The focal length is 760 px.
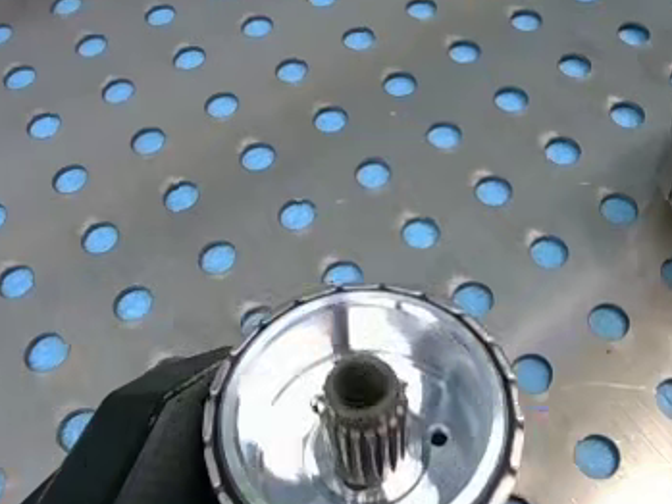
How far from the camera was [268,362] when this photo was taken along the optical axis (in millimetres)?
88

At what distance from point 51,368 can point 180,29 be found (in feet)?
0.247

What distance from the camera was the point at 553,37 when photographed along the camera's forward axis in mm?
150

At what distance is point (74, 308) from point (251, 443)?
0.180 feet

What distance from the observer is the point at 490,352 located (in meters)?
0.086

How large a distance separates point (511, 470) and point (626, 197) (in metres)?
0.066

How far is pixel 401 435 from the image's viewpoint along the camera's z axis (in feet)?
0.254

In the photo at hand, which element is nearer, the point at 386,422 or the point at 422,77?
the point at 386,422

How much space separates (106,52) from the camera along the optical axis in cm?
15.8

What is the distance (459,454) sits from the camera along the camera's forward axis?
3.17 inches

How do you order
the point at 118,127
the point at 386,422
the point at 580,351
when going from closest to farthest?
the point at 386,422 → the point at 580,351 → the point at 118,127

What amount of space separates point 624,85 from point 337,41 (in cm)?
5.7

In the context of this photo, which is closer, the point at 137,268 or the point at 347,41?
the point at 137,268

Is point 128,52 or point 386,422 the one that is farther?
point 128,52

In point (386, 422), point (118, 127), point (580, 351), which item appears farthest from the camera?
point (118, 127)

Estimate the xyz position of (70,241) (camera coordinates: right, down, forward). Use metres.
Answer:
(-0.044, -0.002, 0.132)

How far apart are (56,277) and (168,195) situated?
2.3cm

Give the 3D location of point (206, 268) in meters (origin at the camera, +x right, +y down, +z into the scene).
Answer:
(-0.021, 0.003, 0.128)

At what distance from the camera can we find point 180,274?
0.417 feet

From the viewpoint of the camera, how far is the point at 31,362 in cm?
12.1

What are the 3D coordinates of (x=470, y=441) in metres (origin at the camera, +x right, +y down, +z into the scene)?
(0.015, 0.021, 0.081)

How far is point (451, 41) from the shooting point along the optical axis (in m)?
0.152

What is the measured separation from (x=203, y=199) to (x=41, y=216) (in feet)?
0.090
